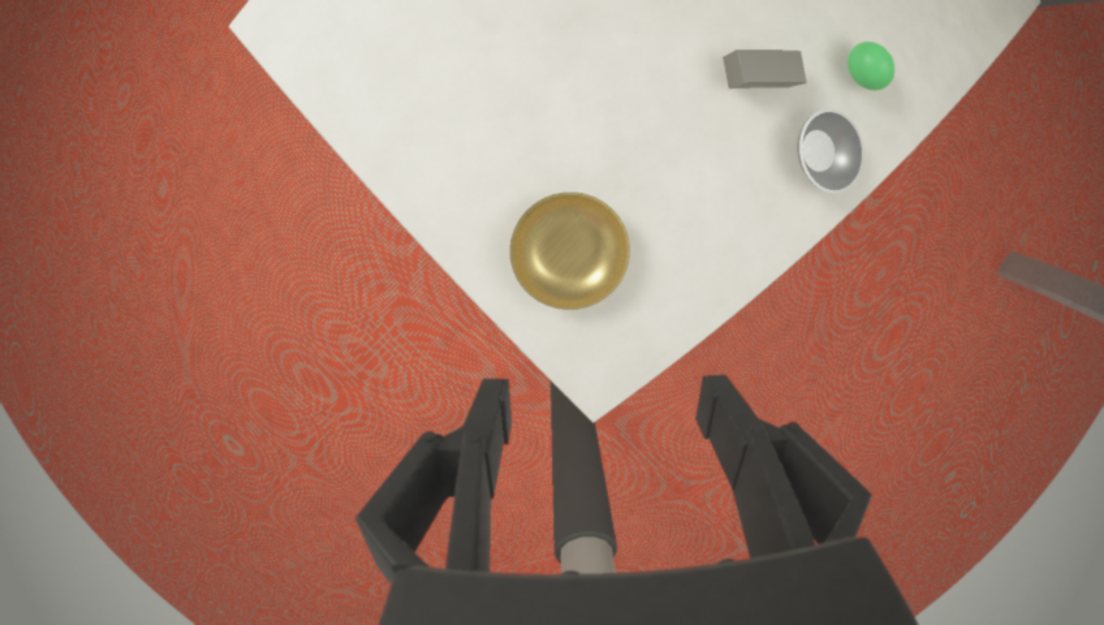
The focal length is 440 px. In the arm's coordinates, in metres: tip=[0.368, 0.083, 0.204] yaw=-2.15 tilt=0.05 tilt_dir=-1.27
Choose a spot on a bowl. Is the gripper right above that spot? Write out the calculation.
Bowl: pixel (569, 250)
Where the gripper would land: (571, 262)
Error right in the image ≈ -0.002 m
Error up in the image ≈ 0.012 m
Image right, in the arm's axes = (cos(yaw), sin(yaw)) = (cos(-2.15), sin(-2.15)) = (-0.547, -0.837)
Image up, in the arm's axes = (-sin(yaw), cos(yaw)) = (0.837, -0.547)
Move = error right × image right + error up × image up = -0.002 × (-0.547, -0.837) + 0.012 × (0.837, -0.547) = (0.011, -0.005) m
Goal = tip + move = (0.368, 0.083) + (0.011, -0.005) = (0.379, 0.078) m
Distance to move = √(0.011² + (-0.005)²) = 0.012 m
Lined up (within 0.02 m)? 0.012 < 0.02, so yes
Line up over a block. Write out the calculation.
Block: pixel (764, 68)
Where the gripper would land: (571, 262)
Error right in the image ≈ 0.183 m
Error up in the image ≈ 0.199 m
Image right, in the arm's axes = (cos(yaw), sin(yaw)) = (cos(-2.15), sin(-2.15)) = (-0.547, -0.837)
Image up, in the arm's axes = (-sin(yaw), cos(yaw)) = (0.837, -0.547)
Move = error right × image right + error up × image up = 0.183 × (-0.547, -0.837) + 0.199 × (0.837, -0.547) = (0.066, -0.262) m
Goal = tip + move = (0.368, 0.083) + (0.066, -0.262) = (0.434, -0.179) m
Distance to move = √(0.066² + (-0.262)²) = 0.270 m
Lined up before the move (within 0.02 m)? 0.270 ≥ 0.02, so no
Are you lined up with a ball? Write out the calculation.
Ball: pixel (871, 65)
Where the gripper would land: (571, 262)
Error right in the image ≈ 0.312 m
Error up in the image ≈ 0.228 m
Image right, in the arm's axes = (cos(yaw), sin(yaw)) = (cos(-2.15), sin(-2.15)) = (-0.547, -0.837)
Image up, in the arm's axes = (-sin(yaw), cos(yaw)) = (0.837, -0.547)
Move = error right × image right + error up × image up = 0.312 × (-0.547, -0.837) + 0.228 × (0.837, -0.547) = (0.020, -0.386) m
Goal = tip + move = (0.368, 0.083) + (0.020, -0.386) = (0.388, -0.303) m
Distance to move = √(0.020² + (-0.386)²) = 0.387 m
Lined up (within 0.02 m)? 0.387 ≥ 0.02, so no
